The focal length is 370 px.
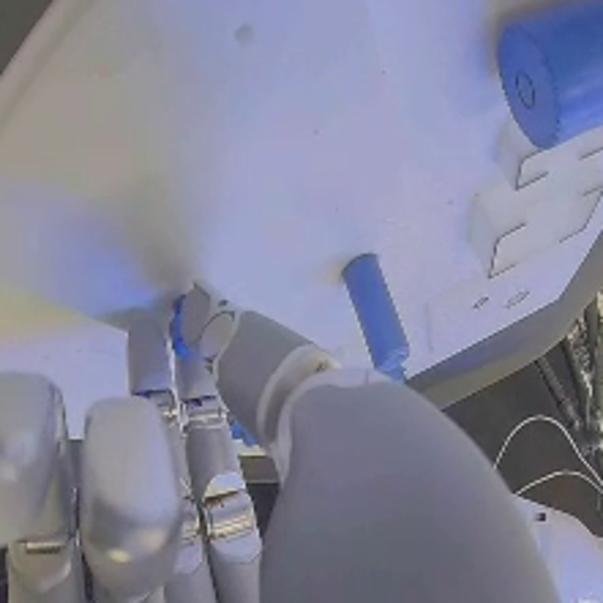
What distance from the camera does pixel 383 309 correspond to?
14.9 centimetres

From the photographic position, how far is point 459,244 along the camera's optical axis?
0.195 metres

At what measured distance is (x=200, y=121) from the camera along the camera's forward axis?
0.094m

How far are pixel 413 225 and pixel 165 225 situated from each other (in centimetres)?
10.8

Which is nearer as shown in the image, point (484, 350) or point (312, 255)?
point (312, 255)

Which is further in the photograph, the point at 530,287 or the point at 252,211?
the point at 530,287

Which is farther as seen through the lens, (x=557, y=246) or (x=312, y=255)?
(x=557, y=246)

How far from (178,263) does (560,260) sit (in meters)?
0.291

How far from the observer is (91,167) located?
8.5 cm

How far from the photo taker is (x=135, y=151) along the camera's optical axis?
0.089 meters

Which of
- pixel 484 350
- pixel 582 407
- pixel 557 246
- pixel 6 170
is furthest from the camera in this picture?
pixel 582 407

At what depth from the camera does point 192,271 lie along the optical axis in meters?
0.129

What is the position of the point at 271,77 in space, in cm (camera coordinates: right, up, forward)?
(-0.7, 4.8, 9.4)

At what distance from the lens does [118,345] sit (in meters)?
0.162

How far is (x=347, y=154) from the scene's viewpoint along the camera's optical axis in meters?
0.122

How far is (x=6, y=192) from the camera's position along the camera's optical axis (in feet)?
0.249

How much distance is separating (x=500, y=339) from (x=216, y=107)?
1.404ft

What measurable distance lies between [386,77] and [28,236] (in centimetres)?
10.7

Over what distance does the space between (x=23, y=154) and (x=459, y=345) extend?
1.215 ft

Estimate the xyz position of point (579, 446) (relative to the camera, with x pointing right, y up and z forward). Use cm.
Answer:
(60.7, -20.9, 63.6)

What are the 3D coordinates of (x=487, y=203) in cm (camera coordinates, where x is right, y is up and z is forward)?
(8.7, 4.1, 16.6)

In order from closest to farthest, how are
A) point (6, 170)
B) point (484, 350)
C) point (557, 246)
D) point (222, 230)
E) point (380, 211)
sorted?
point (6, 170) → point (222, 230) → point (380, 211) → point (557, 246) → point (484, 350)

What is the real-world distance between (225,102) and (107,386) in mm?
144
